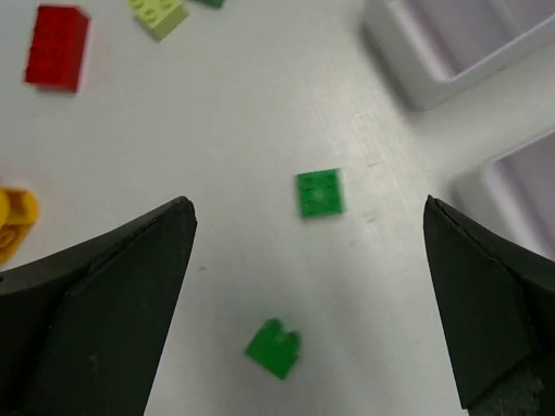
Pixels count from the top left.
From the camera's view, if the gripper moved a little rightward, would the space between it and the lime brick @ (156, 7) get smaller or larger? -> larger
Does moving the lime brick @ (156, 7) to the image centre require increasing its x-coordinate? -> yes
